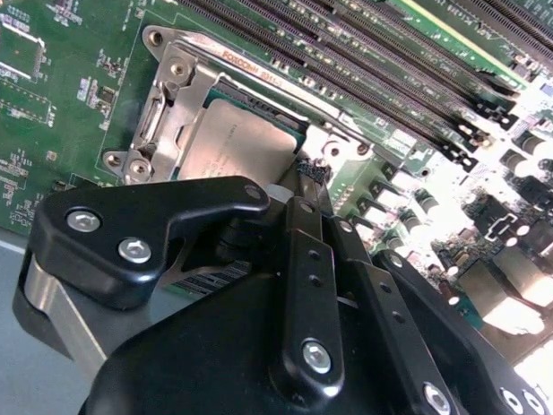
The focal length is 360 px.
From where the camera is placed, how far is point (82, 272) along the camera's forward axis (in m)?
0.067

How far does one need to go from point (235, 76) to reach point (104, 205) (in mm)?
80

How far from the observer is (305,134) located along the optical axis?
147 mm

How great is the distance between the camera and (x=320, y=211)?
0.427 ft

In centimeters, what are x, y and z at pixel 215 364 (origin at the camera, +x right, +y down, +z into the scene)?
(-1.1, 2.8, 6.2)

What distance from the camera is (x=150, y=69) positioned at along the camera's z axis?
0.138 m

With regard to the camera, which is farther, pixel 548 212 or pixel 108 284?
pixel 548 212

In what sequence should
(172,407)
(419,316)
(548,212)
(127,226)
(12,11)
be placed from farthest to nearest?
1. (548,212)
2. (12,11)
3. (419,316)
4. (127,226)
5. (172,407)

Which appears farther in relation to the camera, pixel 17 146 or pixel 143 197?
pixel 17 146

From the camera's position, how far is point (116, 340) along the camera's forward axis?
0.065m

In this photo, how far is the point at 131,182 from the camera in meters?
0.156

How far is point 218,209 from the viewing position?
0.099 metres

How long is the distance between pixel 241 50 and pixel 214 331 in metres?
0.105

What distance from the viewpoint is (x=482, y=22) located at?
12.9cm

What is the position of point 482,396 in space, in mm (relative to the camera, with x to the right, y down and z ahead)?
(47, 43, 81)

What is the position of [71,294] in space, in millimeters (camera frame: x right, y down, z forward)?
(-40, 17, 69)

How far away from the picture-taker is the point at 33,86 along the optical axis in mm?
141

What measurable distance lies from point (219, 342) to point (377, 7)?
121 mm

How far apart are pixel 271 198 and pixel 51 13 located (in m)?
0.105

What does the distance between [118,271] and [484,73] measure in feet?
0.449

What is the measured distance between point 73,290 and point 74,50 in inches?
4.22

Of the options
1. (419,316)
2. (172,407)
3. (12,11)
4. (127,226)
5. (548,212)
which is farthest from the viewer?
(548,212)
